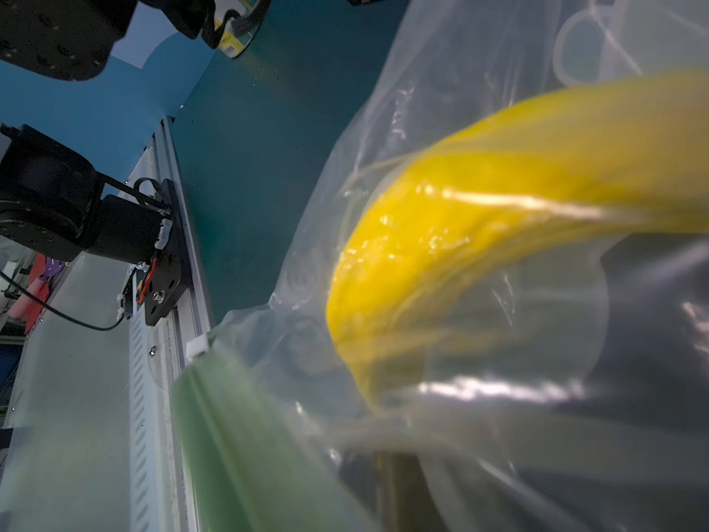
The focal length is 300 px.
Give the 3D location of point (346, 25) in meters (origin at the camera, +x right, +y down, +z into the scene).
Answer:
(-0.006, -0.207, 0.268)

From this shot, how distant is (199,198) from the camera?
35.7 centimetres

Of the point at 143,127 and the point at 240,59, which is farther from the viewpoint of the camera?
the point at 143,127

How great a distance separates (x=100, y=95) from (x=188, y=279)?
1.412ft

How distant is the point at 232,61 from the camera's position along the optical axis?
1.415 feet

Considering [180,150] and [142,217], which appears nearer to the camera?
[142,217]

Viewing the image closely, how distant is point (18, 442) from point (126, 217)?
0.450 metres

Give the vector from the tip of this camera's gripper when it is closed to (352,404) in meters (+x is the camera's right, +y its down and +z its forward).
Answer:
(-0.007, 0.017, 0.055)

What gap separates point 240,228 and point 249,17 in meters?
0.299

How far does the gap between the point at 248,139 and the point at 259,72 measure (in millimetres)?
96

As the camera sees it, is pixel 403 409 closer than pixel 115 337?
Yes

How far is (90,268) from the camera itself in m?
0.559

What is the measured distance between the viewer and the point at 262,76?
1.148 ft

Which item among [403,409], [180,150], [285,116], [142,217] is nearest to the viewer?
[403,409]

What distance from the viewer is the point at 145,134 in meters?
0.567

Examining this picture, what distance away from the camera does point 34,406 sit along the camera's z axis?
0.510m

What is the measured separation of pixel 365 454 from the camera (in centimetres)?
7.3

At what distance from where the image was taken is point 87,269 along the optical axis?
22.43 inches

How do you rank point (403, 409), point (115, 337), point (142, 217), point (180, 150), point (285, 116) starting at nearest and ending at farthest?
point (403, 409)
point (285, 116)
point (142, 217)
point (115, 337)
point (180, 150)

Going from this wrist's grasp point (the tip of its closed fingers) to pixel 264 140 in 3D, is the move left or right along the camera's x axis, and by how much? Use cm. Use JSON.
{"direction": "left", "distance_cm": 9.5}

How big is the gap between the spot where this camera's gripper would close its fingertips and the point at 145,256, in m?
0.341

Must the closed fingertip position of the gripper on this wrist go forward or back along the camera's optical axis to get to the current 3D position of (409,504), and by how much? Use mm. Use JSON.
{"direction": "back", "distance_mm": 37}

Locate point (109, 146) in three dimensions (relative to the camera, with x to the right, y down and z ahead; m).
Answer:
(-0.440, -0.202, 0.557)

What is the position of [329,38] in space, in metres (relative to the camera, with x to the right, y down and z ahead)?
(-0.023, -0.204, 0.280)

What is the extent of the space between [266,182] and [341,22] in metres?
0.159

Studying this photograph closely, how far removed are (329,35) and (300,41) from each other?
5.0 cm

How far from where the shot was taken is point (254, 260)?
252mm
